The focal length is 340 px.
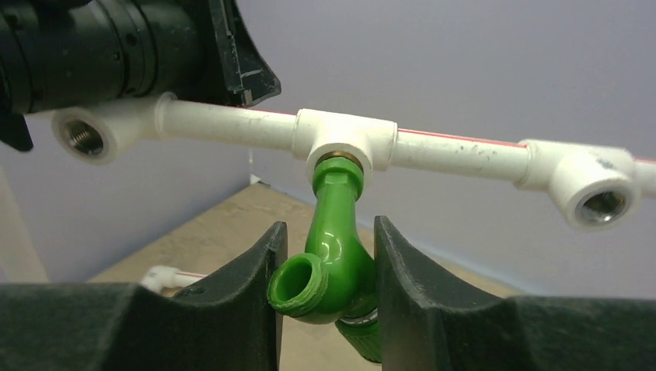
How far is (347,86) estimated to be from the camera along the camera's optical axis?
655 millimetres

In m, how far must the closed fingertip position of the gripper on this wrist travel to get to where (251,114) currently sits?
0.098

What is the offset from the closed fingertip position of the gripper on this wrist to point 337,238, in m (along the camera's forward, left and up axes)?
(-0.026, -0.003, -0.002)

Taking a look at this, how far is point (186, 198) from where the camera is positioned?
0.734m

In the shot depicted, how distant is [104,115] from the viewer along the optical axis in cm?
18.1

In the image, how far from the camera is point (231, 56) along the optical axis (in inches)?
8.40

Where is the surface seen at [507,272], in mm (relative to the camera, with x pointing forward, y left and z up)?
(653, -338, -159)

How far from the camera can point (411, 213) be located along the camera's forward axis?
0.708 m

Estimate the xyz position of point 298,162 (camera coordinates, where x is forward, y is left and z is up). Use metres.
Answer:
(0.812, 0.085, 0.069)

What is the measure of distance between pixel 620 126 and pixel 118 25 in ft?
1.951

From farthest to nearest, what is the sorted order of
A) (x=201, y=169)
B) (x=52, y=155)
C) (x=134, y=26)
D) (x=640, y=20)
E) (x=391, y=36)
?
(x=201, y=169) > (x=391, y=36) > (x=52, y=155) > (x=640, y=20) > (x=134, y=26)

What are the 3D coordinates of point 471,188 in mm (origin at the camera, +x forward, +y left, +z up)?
(619, -253, 4)

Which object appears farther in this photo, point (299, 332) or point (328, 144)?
point (299, 332)

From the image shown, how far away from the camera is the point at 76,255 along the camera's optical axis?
0.554 meters

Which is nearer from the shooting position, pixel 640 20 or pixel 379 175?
pixel 640 20

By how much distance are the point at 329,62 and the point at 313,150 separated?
0.520m

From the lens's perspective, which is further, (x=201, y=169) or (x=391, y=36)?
(x=201, y=169)

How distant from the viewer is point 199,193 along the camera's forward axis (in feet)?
2.513

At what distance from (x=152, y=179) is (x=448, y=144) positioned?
603mm

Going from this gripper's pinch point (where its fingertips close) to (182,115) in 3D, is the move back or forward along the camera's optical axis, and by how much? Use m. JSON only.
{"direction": "forward", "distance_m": 0.053}

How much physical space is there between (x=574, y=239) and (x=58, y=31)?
691 millimetres

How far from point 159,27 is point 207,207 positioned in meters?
0.667

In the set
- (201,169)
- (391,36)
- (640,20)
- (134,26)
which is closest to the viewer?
(134,26)

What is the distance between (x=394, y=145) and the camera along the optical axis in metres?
0.202

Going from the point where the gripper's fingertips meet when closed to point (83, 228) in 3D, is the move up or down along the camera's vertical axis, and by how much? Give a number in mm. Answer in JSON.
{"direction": "down", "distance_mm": 47}

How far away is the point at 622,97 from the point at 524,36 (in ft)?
0.508

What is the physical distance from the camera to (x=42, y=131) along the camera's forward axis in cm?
45.7
